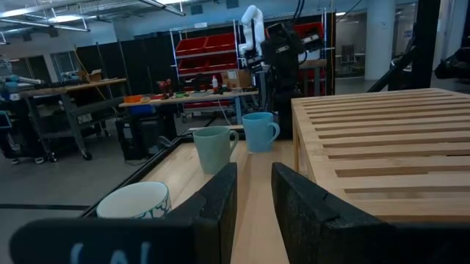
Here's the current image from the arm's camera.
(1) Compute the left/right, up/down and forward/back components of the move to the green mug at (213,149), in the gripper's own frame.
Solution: 0.066 meters to the left, 0.164 meters down, 0.409 meters forward
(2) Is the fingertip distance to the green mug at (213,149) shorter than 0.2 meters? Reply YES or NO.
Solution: NO
